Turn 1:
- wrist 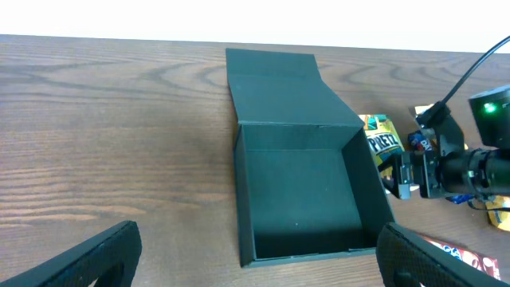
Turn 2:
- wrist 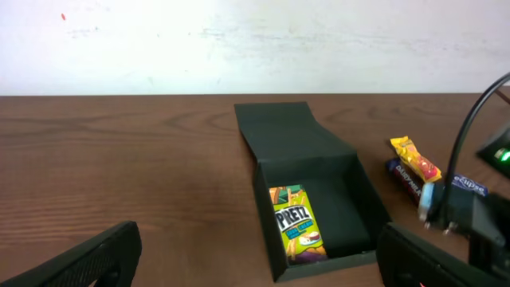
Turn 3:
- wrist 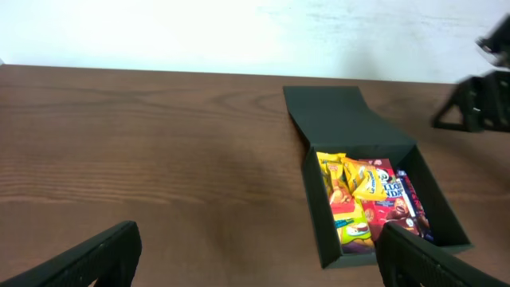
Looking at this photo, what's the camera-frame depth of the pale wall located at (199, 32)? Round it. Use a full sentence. The camera is separated from the pale wall located at (199, 32) by 0.60 m.
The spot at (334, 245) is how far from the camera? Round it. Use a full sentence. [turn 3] The camera sees the spot at (334, 245) at a depth of 0.36 m.
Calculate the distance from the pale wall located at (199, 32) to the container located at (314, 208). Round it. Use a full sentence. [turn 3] The straight-line distance between the pale wall located at (199, 32) and the container located at (314, 208) is 0.47 m.
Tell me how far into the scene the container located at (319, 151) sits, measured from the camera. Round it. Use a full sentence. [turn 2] From where the picture was taken, the container located at (319, 151) is about 0.50 m away.
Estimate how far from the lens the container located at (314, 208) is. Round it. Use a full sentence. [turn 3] The distance from the camera to the container located at (314, 208) is 0.44 m.
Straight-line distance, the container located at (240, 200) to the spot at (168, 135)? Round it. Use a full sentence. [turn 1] In the real scene, the container located at (240, 200) and the spot at (168, 135) are separated by 0.16 m, point to point.
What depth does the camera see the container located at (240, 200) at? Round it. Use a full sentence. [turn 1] The camera sees the container located at (240, 200) at a depth of 0.36 m.
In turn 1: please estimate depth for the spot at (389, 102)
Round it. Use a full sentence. Seen from the camera, the spot at (389, 102) lies at a depth of 0.56 m.
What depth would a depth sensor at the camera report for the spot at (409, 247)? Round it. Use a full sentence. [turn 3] The depth of the spot at (409, 247) is 0.08 m.
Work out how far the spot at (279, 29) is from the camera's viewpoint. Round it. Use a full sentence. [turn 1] The image puts the spot at (279, 29) at a depth of 0.59 m.
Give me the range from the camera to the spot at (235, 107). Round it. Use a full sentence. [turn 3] From where the picture was taken, the spot at (235, 107) is about 0.59 m away.
